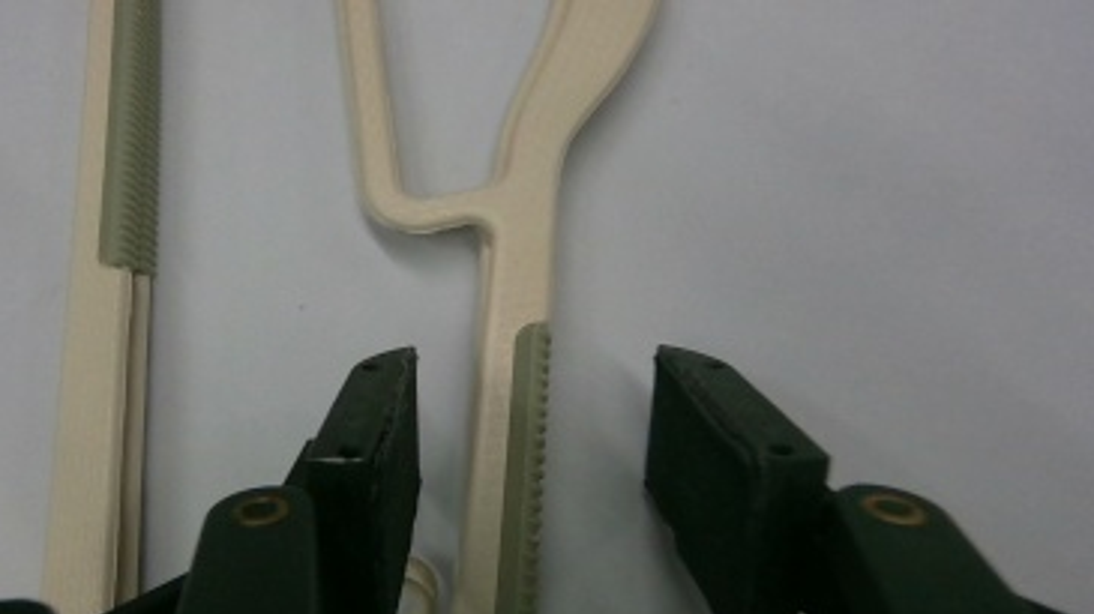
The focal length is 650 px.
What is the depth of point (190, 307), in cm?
13.1
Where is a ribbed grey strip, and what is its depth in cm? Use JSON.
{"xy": [532, 495], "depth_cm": 11.0}
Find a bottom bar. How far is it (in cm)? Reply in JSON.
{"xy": [103, 372], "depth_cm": 12.4}
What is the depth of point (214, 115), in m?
0.15
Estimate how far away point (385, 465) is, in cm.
7.3
